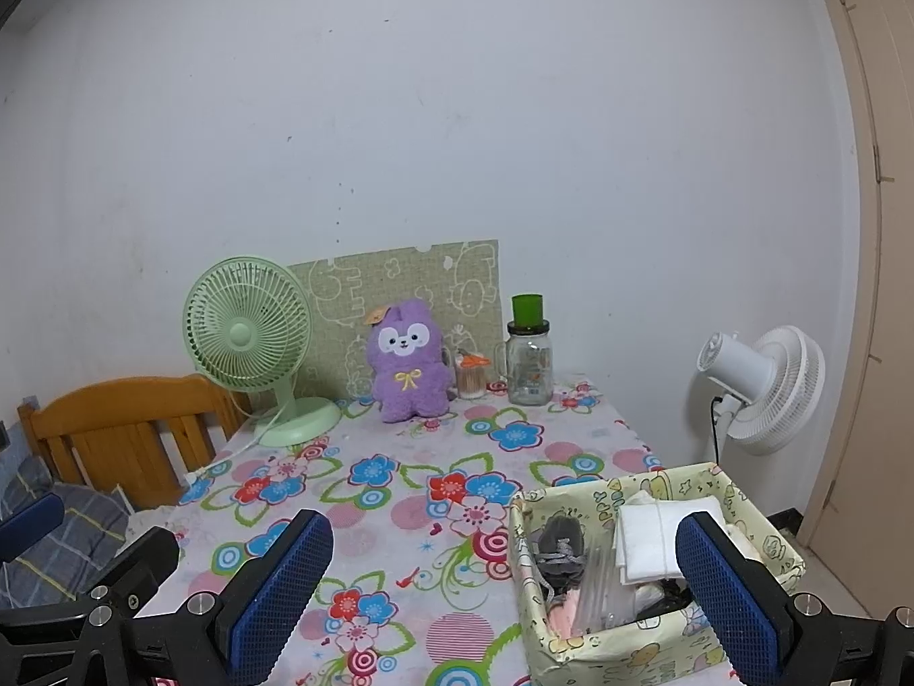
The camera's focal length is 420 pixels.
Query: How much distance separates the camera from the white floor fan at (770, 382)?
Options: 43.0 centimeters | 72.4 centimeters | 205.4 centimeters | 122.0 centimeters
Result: 72.4 centimeters
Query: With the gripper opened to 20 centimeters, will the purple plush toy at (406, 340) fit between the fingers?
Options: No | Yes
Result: Yes
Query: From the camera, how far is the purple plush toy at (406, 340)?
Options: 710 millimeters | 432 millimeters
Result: 710 millimeters
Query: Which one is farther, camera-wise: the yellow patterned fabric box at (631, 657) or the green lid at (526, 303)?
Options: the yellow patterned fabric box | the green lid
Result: the green lid
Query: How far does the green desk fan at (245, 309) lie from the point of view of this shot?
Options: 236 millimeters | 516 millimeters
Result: 516 millimeters
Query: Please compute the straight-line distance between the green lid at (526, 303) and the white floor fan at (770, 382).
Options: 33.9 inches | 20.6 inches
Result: 20.6 inches
